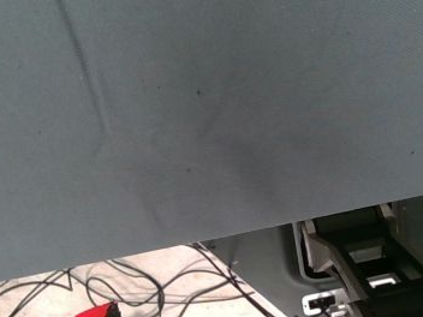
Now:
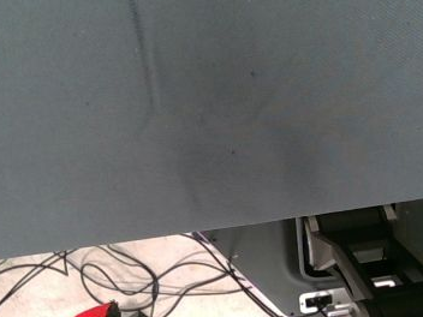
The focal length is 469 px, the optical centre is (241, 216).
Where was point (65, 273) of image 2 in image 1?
[70, 288]
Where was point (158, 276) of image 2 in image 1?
[162, 286]
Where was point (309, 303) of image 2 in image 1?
[312, 304]
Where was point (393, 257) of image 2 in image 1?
[391, 255]
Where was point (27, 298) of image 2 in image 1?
[34, 314]
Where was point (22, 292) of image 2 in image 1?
[29, 309]
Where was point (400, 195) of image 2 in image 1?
[361, 200]
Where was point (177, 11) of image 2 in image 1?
[116, 37]
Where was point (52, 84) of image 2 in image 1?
[2, 116]
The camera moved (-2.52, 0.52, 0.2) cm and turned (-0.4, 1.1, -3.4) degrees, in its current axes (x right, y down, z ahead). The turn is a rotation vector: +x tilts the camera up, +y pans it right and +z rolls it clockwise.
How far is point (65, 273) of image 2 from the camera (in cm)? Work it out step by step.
Match in image 1: (70, 288)
Lens distortion: small
Corrected for the turn = (70, 288) rotated by (0.4, -1.1, 3.4) degrees = (56, 275)
Parallax in x = 56 - 65 = -9 px, too small to triangulate
Depth ≈ 135.4 cm
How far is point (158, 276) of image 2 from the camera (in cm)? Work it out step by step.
Match in image 1: (162, 286)
Lens distortion: small
Corrected for the turn = (162, 286) rotated by (0.4, -1.1, 3.4) degrees = (149, 278)
Parallax in x = 149 - 158 = -9 px, too small to triangulate
Depth ≈ 138.9 cm
